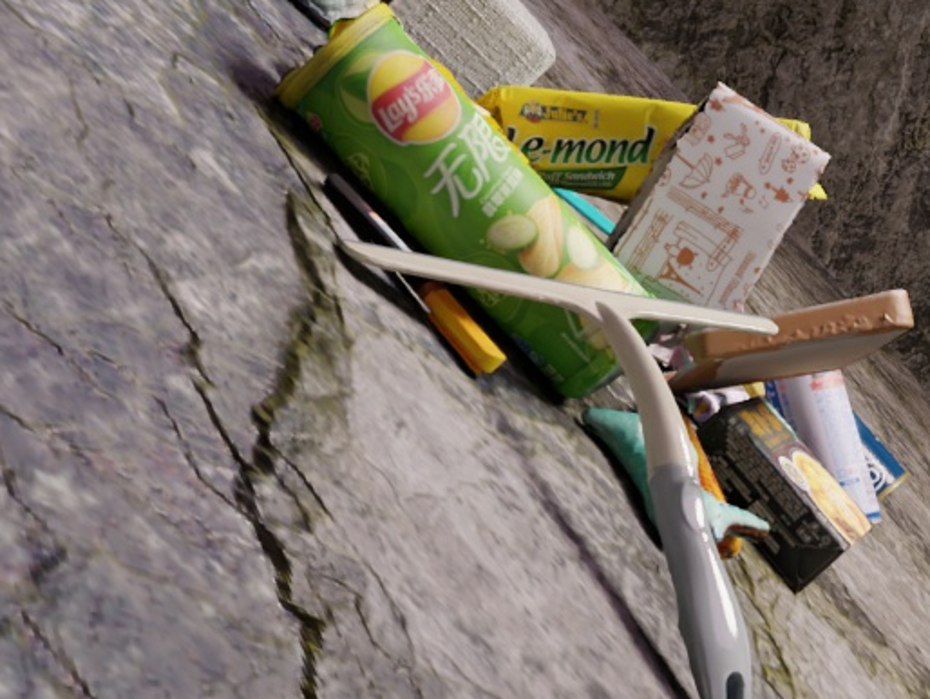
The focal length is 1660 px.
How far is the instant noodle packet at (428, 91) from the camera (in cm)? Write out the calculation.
Opposite edges: (377, 23), (514, 157)
True size ≈ 11.7 cm
Apparent size = √((514 − 377)² + (157 − 23)²) = 192 px
Depth = focal length × true size ÷ apparent size = 1660 × 11.7 ÷ 192 = 101.2 cm
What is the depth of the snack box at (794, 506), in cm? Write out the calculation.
Opposite edges: (714, 413), (836, 560)
True size ≈ 11.9 cm
Apparent size = √((836 − 714)² + (560 − 413)²) = 191 px
Depth = focal length × true size ÷ apparent size = 1660 × 11.9 ÷ 191 = 103.4 cm
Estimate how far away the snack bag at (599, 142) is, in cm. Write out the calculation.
Opposite edges: (478, 101), (686, 123)
True size ≈ 14.4 cm
Apparent size = √((686 − 478)² + (123 − 101)²) = 209 px
Depth = focal length × true size ÷ apparent size = 1660 × 14.4 ÷ 209 = 114.4 cm
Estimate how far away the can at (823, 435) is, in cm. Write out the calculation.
Opposite edges: (776, 379), (880, 519)
True size ≈ 11.7 cm
Apparent size = √((880 − 776)² + (519 − 379)²) = 174 px
Depth = focal length × true size ÷ apparent size = 1660 × 11.7 ÷ 174 = 111.6 cm
